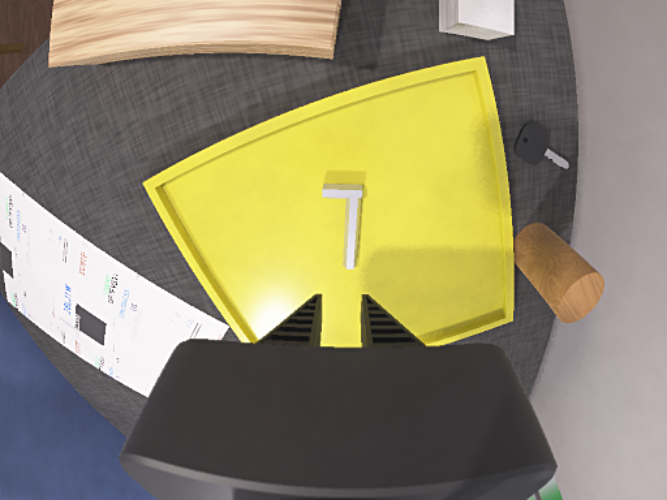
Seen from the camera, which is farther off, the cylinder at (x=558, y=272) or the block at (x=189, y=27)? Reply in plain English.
As for the cylinder at (x=558, y=272) and the block at (x=189, y=27), the farther away is the cylinder.
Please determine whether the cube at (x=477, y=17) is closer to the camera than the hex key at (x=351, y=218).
Yes.
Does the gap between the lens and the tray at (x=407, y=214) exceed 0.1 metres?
Yes.
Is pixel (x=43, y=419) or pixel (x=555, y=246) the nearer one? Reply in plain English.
Between pixel (x=43, y=419) and pixel (x=555, y=246), the lens is nearest to pixel (x=555, y=246).
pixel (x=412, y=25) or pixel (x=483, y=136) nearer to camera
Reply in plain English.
Between pixel (x=412, y=25) and pixel (x=483, y=136), the one that comes first in depth is pixel (x=412, y=25).
